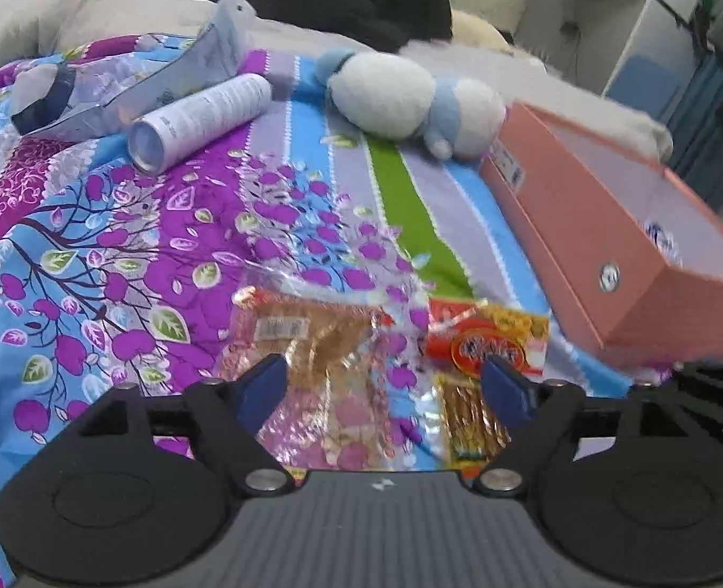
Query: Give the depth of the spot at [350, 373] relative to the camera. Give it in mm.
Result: ~224 mm
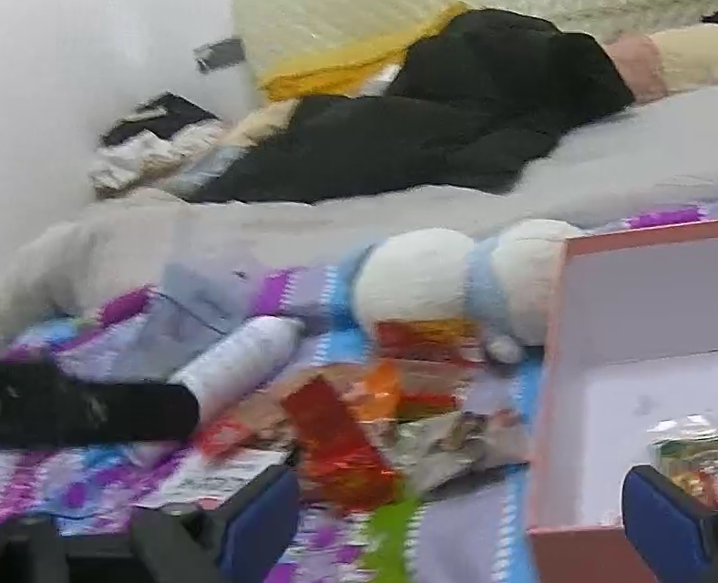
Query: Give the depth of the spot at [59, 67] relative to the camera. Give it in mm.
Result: ~1864 mm
